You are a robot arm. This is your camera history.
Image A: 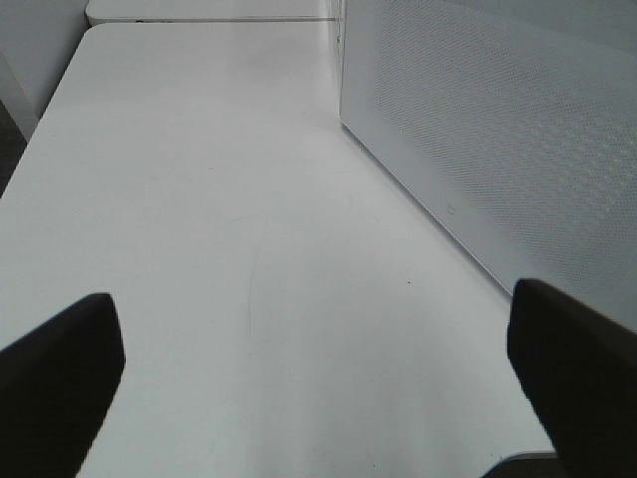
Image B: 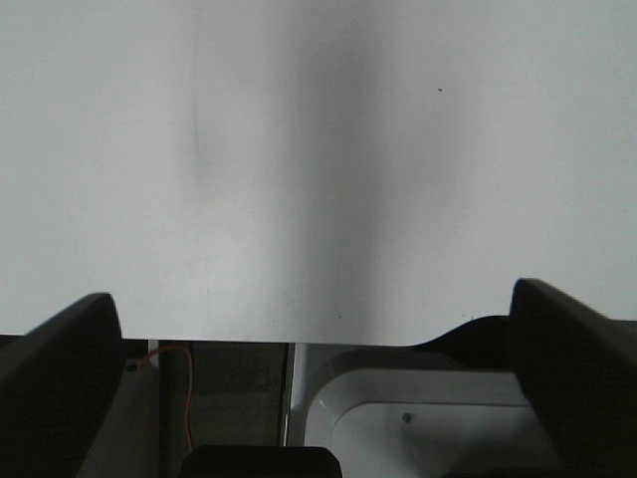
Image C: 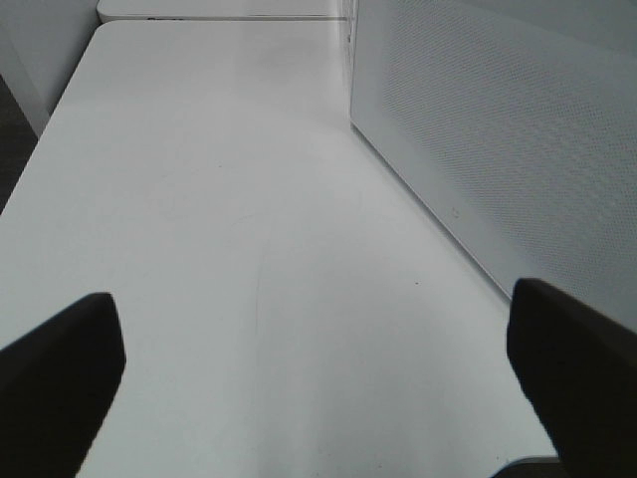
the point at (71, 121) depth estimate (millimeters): 561
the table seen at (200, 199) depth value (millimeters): 484
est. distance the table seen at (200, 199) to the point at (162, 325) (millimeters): 137
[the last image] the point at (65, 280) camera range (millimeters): 425
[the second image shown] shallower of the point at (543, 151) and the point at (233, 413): point at (543, 151)
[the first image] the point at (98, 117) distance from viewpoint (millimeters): 563
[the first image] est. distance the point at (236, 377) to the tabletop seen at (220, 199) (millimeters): 182
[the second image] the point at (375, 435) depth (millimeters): 512
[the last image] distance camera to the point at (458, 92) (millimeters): 365
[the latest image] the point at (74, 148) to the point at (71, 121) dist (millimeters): 48
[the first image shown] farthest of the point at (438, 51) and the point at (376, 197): point at (376, 197)
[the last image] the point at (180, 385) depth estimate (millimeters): 366
